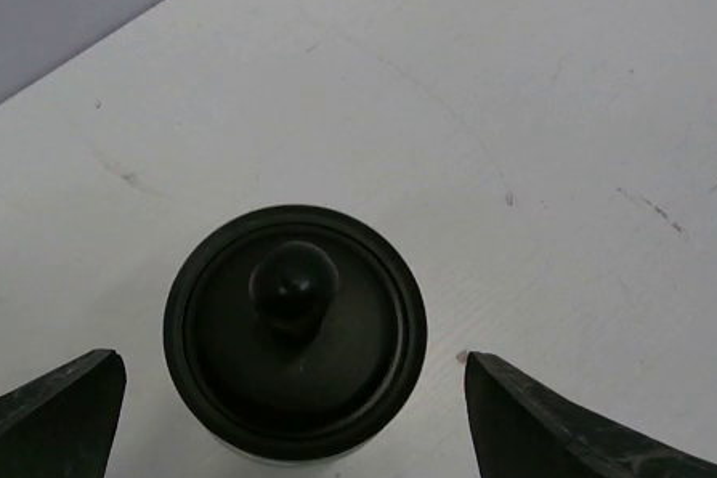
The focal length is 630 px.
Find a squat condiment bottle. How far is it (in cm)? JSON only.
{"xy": [295, 329], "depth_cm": 12.3}
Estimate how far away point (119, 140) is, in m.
0.279
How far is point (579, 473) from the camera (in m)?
0.085
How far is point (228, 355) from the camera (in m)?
0.140
